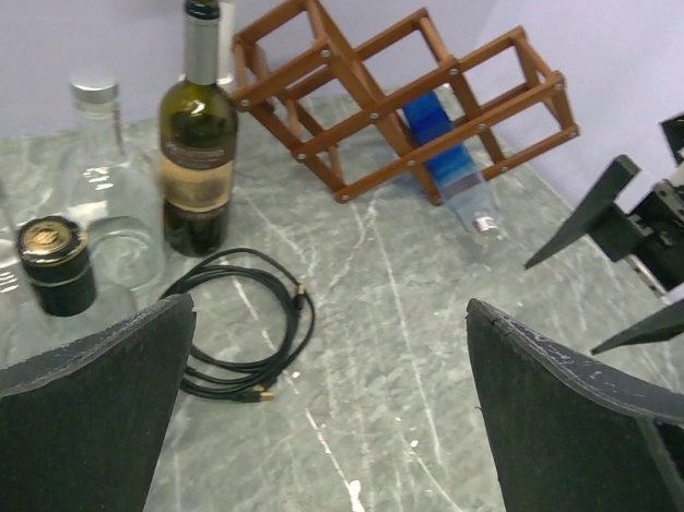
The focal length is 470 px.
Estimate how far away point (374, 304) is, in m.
0.588
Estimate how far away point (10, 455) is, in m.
0.069
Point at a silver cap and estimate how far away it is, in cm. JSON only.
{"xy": [93, 83], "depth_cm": 34.9}
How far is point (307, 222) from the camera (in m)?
0.646
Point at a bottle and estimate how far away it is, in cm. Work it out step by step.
Location: (197, 108)
Edge pixels: (158, 123), (237, 123)
Size in the image = 237 - 158 = 79 px
True size ≈ 7.0 cm
Distance = focal length · true size / size in the image = 470 · 7.0 / 79 = 41.6 cm
